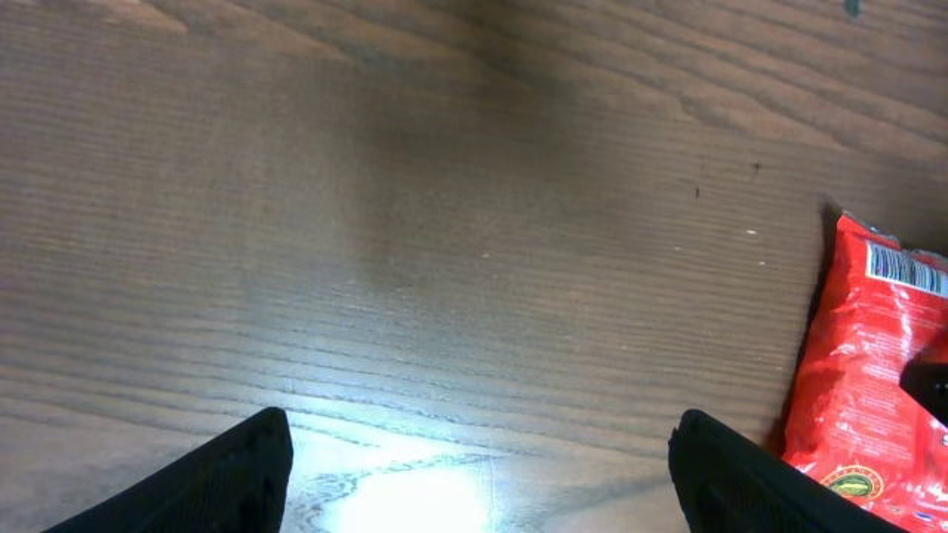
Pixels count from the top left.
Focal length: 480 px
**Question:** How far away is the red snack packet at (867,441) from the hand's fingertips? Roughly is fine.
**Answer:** 25 cm.

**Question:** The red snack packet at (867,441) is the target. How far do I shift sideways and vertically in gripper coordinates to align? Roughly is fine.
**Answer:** 20 cm to the right; 11 cm down.

